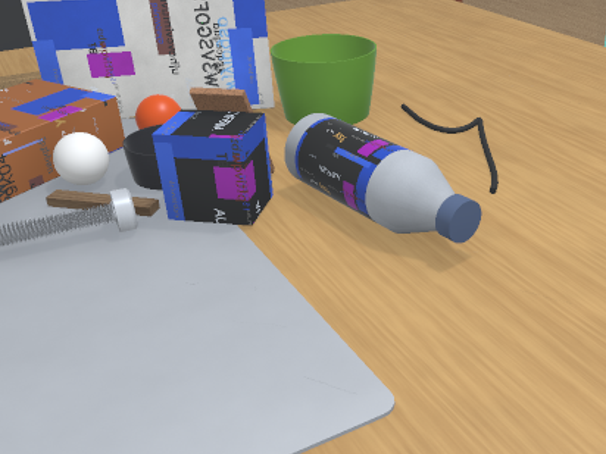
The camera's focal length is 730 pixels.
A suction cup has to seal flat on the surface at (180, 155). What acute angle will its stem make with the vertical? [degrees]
90
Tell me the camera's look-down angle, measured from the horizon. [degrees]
29
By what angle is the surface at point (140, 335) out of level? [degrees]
0
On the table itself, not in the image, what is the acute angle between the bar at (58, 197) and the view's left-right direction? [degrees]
18
